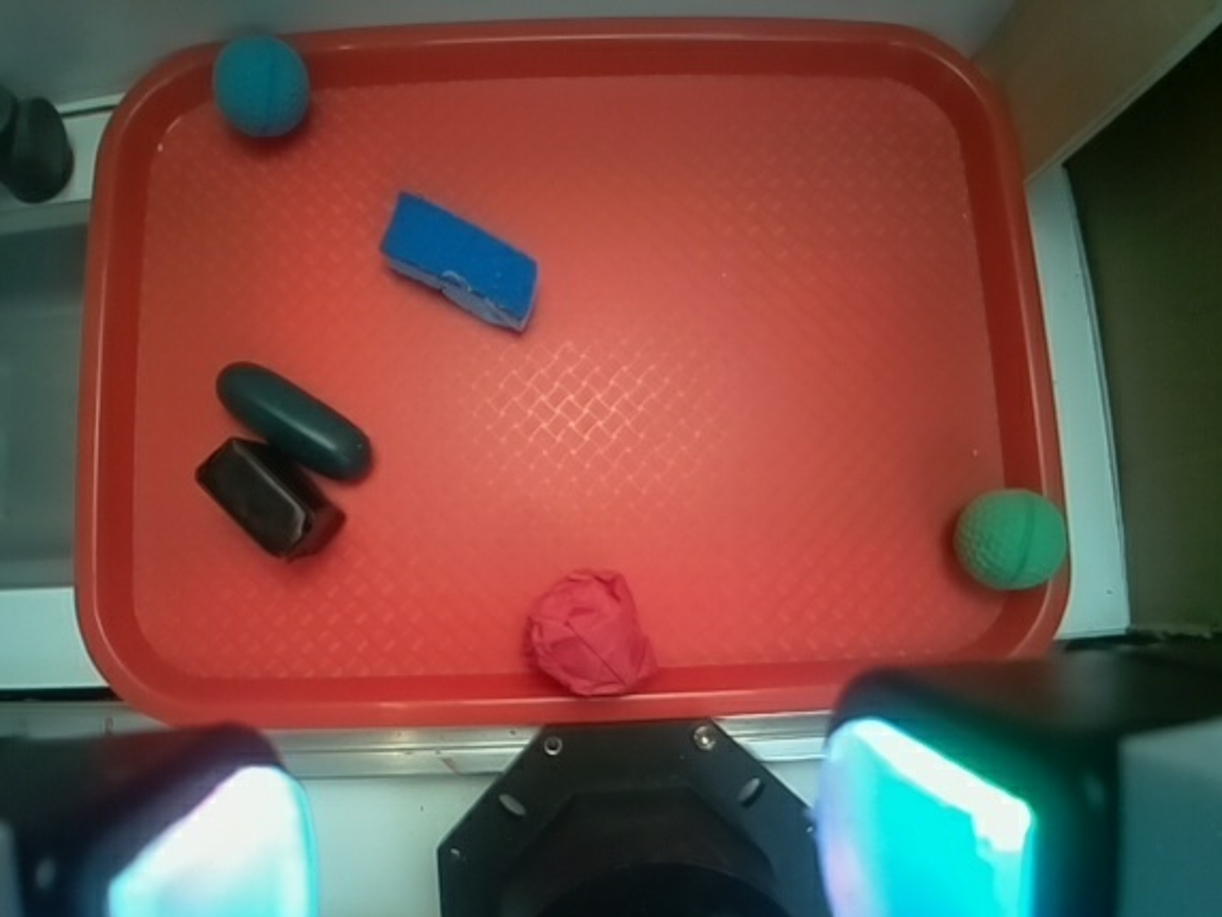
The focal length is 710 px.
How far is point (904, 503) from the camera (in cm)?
30.2
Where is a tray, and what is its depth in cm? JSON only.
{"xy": [780, 321], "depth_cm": 30.8}
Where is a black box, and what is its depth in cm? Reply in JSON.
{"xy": [270, 494], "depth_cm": 25.7}
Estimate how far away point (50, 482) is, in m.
0.302
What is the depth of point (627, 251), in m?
0.309
